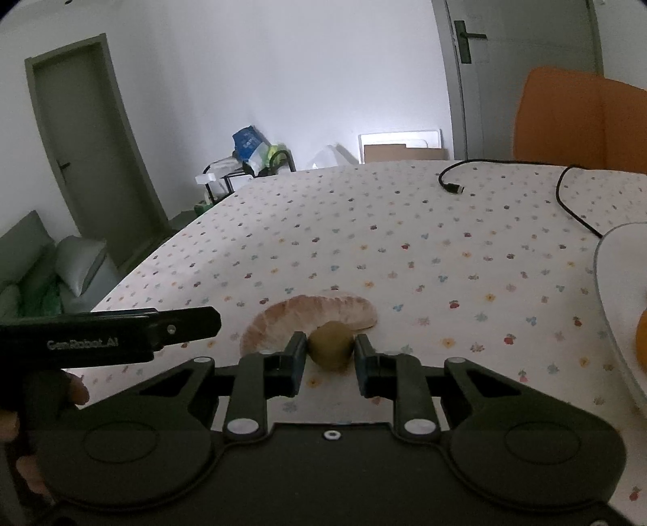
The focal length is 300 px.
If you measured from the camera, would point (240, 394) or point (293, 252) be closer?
point (240, 394)

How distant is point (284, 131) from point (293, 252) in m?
around 1.69 m

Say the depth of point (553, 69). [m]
around 0.39 m

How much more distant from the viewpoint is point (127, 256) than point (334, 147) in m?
around 0.54 m

